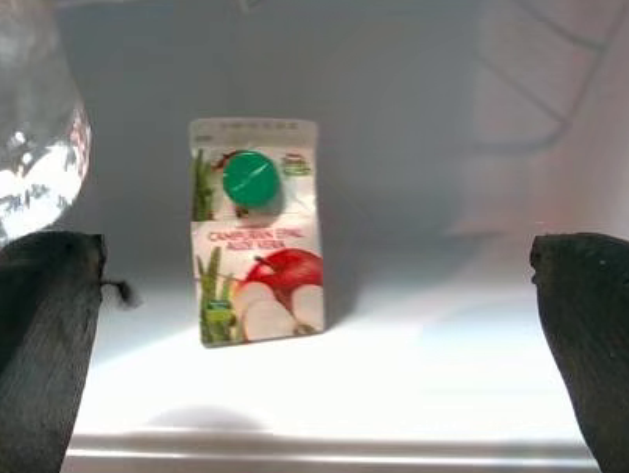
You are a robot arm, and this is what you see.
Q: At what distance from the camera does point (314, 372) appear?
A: about 12.5 in
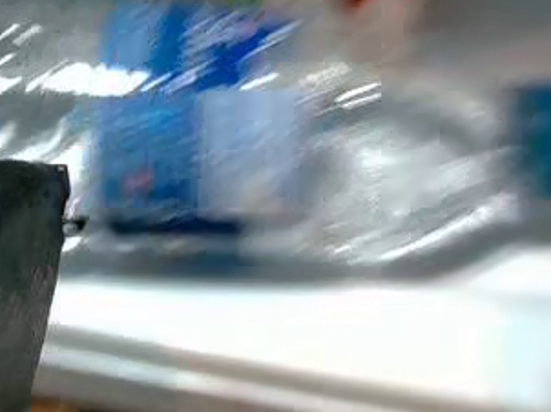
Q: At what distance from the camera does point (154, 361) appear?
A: about 6.7 in
